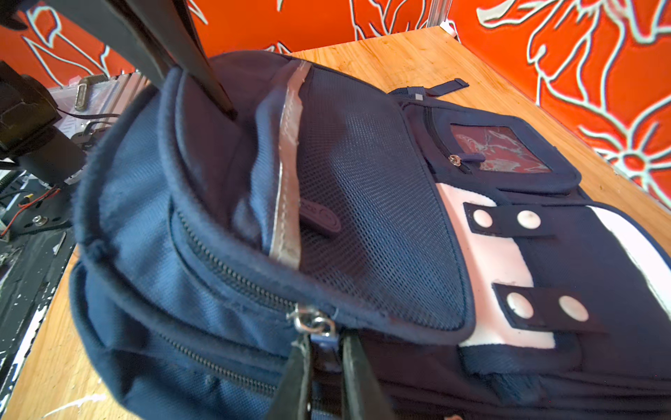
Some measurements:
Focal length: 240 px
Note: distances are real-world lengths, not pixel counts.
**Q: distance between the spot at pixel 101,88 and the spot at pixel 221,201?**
About 69.4 cm.

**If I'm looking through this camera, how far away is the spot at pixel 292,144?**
It's 10.1 cm away.

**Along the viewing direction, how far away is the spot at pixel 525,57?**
The spot at pixel 525,57 sits about 43.1 cm away.

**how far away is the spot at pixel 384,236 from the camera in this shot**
The camera is 11.4 cm from the spot at pixel 384,236.

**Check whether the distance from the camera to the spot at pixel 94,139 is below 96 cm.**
Yep

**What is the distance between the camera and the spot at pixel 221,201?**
Estimated at 7.2 cm.

